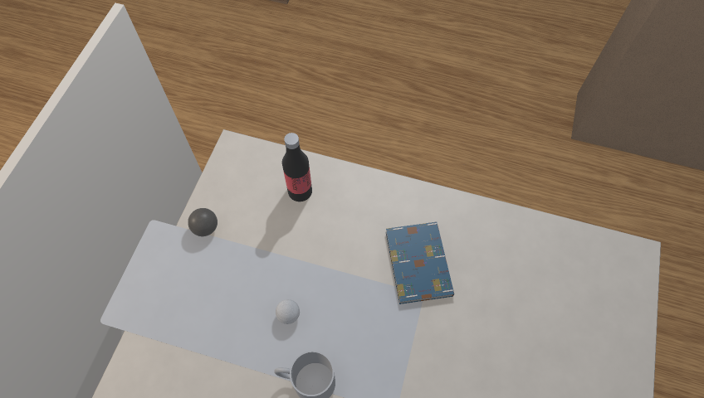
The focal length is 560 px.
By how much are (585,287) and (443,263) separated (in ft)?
1.07

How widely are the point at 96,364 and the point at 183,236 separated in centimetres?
43.5

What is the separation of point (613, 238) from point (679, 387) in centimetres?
90.6

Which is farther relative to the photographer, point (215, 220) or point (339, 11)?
point (339, 11)

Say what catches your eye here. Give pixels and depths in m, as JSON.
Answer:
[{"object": "ball", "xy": [287, 312], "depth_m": 1.181}, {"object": "mug", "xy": [310, 375], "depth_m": 1.167}, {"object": "book", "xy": [418, 263], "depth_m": 1.267}, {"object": "bottle", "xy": [296, 170], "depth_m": 1.232}]

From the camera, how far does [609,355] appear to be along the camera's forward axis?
3.912ft

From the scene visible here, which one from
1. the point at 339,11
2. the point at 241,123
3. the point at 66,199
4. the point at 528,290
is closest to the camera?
the point at 66,199

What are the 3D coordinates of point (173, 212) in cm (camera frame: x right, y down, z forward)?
(-52.3, 4.0, 163.1)

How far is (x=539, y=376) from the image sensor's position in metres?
1.17

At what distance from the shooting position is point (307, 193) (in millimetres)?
1340

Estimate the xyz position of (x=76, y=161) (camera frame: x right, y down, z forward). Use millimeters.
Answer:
(-559, -77, 1133)

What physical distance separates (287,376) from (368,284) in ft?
0.88

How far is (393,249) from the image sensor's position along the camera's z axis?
128.2 centimetres

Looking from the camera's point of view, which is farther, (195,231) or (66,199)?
(195,231)

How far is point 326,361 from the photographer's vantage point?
112.0 cm

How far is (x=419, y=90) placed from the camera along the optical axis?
2439 mm

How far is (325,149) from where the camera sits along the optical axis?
2.30 meters

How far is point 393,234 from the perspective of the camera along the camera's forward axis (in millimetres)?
1300
